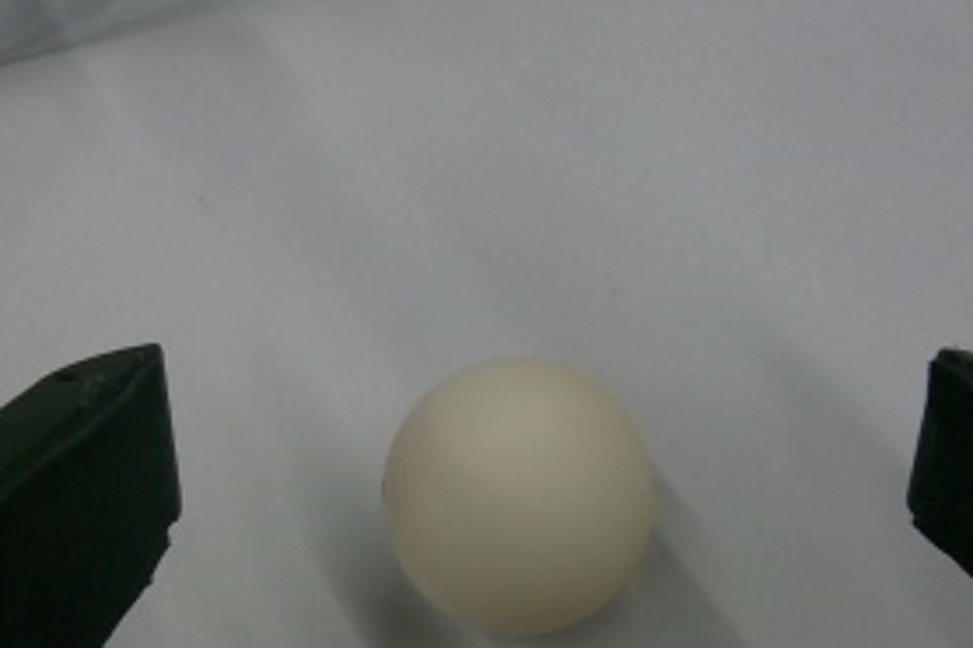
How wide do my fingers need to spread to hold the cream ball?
3.7 cm
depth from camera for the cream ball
9.4 cm
